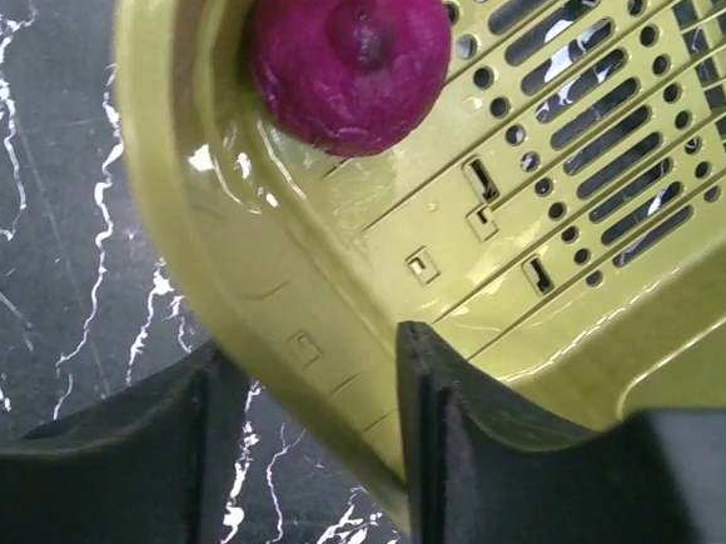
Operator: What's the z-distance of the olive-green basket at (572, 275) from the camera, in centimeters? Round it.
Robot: Roughly 29 cm
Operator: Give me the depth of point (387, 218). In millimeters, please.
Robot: Roughly 258 mm
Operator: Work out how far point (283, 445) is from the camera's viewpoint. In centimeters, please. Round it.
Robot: Roughly 32 cm
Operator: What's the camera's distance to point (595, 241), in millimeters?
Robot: Roughly 290 mm
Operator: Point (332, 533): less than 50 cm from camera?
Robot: Yes
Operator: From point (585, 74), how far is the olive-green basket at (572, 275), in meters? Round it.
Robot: Roughly 0.10 m
